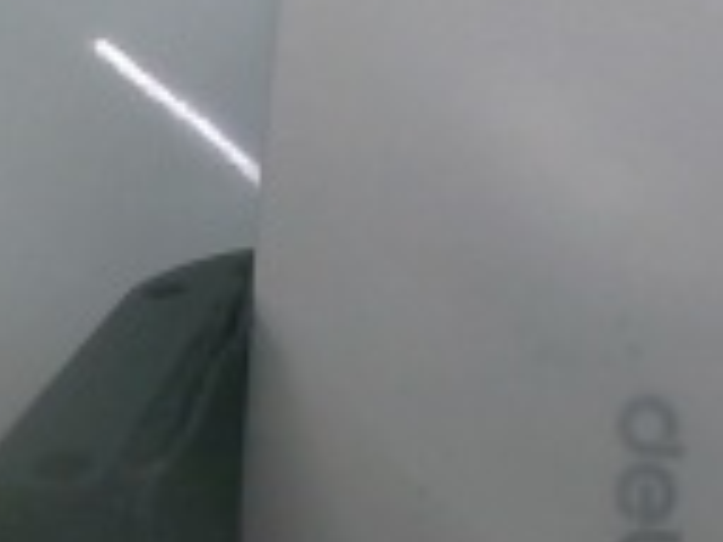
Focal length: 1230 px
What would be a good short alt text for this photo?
Blurry close-up of a pale, lettered surface beside a dark gripper finger
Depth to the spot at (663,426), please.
8.3cm
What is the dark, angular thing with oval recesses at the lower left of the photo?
It looks like part of the gripper, probably one of its fingers.
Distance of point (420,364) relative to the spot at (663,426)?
1.8cm
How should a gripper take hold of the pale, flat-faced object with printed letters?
Grip it gently by its edges so its surface isn't dented or scuffed.
